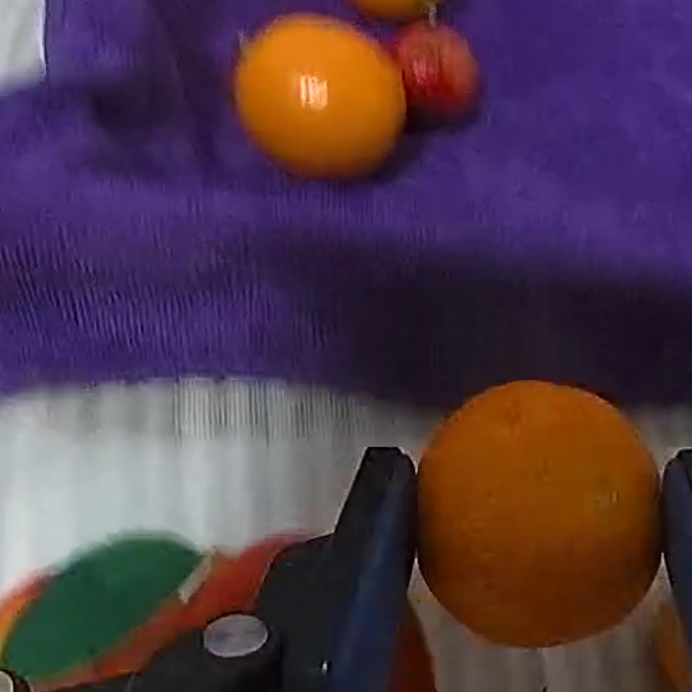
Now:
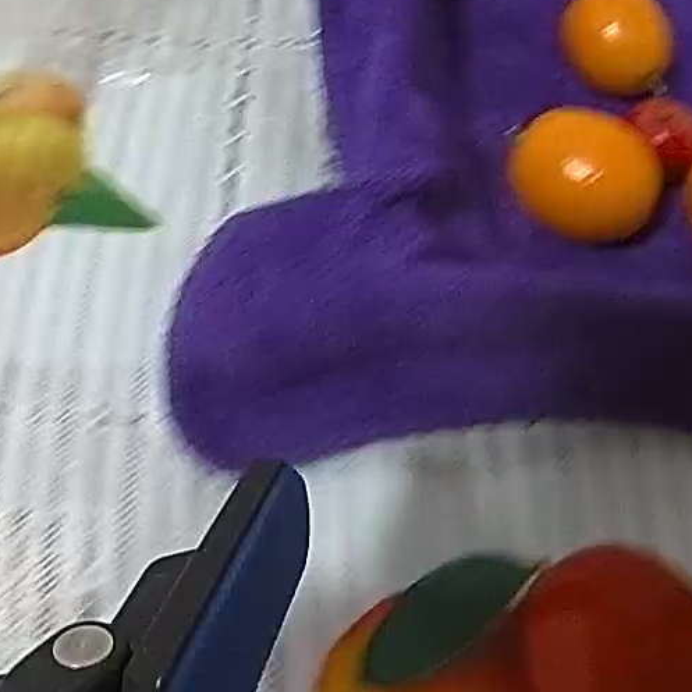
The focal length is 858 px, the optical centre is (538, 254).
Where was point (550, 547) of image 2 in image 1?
[237, 532]
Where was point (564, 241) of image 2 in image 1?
[287, 171]
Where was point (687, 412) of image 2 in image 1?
[410, 384]
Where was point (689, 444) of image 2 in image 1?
[416, 423]
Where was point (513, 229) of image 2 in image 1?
[232, 154]
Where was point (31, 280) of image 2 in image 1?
out of view
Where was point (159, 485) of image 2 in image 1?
out of view
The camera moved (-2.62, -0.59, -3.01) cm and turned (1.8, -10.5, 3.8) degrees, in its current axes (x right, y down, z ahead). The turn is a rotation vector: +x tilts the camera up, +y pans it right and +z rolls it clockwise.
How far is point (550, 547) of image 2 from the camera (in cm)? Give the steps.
In image 1: (237, 532)
Lens distortion: too large to triangulate
Estimated depth ≈ 17.0 cm
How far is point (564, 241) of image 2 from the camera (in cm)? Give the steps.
In image 1: (287, 171)
Lens distortion: too large to triangulate
Estimated depth ≈ 20.8 cm
